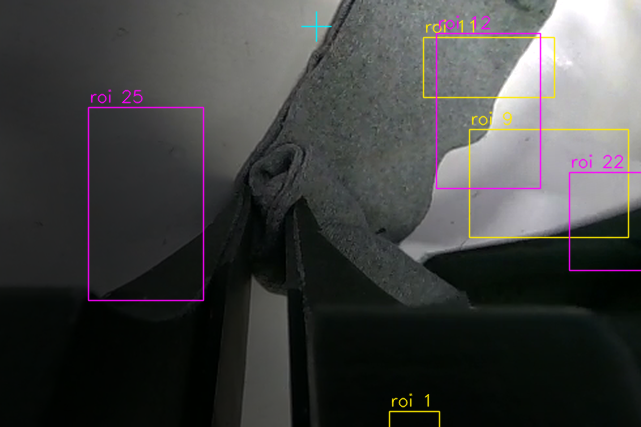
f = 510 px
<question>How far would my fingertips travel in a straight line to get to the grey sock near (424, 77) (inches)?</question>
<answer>about 2.9 in</answer>
